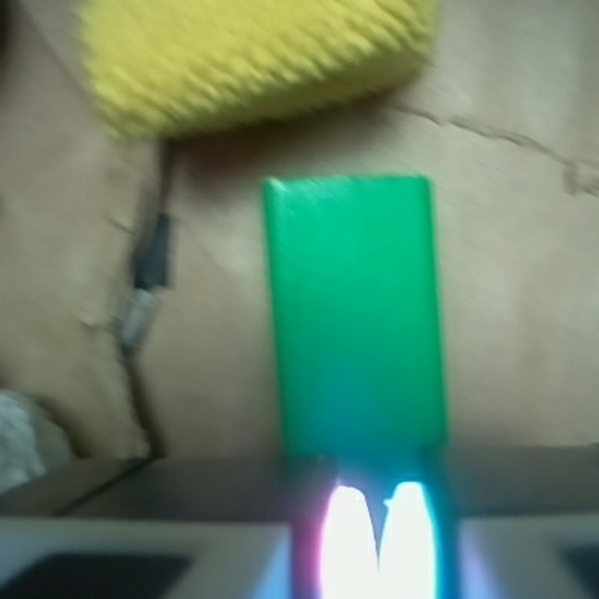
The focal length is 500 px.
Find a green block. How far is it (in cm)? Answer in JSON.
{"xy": [351, 240], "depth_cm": 8.3}
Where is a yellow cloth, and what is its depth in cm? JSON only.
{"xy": [209, 35], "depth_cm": 5.9}
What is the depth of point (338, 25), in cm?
6.2
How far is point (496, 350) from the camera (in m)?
0.098
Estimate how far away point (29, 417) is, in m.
0.088
